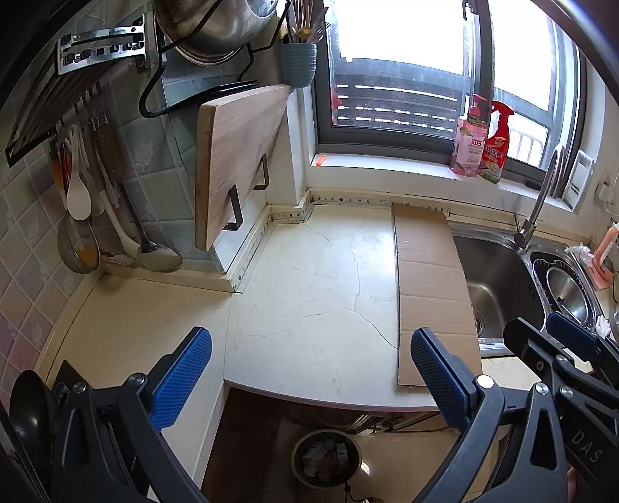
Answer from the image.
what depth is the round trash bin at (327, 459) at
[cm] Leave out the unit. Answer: 70.4
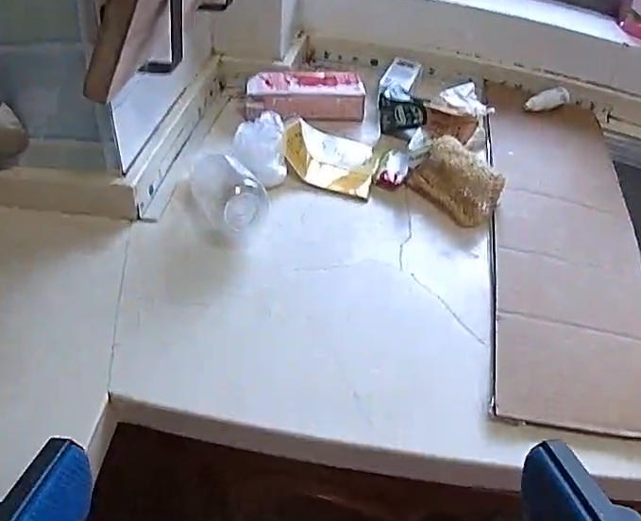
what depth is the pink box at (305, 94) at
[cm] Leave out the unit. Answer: 63.8
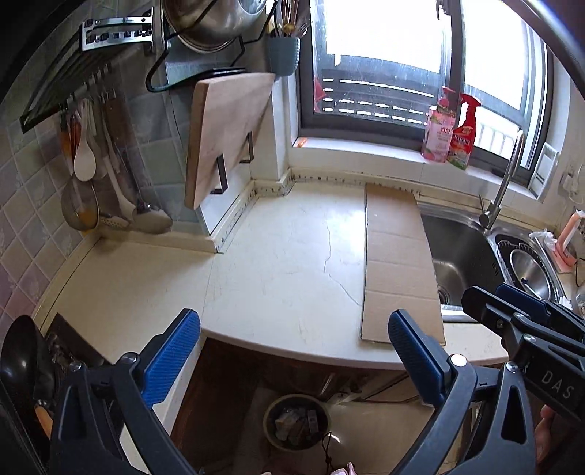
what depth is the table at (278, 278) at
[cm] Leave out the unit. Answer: 44.2
